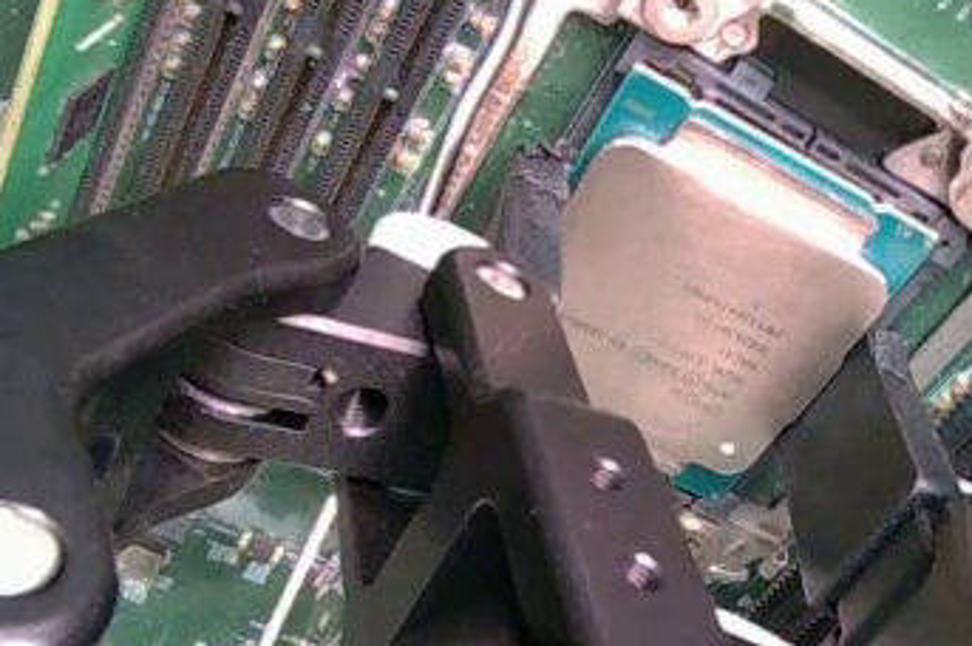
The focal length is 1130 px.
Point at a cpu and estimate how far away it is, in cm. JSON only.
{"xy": [701, 276], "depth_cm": 14.4}
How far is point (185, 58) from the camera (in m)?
0.14
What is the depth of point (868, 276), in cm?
14.4
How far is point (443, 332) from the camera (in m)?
0.10
